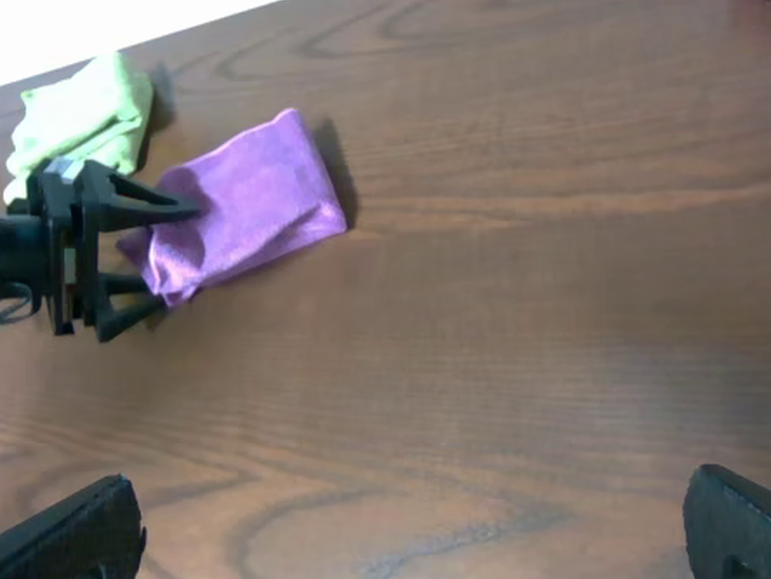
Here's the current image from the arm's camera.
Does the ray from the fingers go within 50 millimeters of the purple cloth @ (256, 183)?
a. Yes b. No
b.
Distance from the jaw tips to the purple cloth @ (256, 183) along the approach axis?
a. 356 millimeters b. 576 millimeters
a.
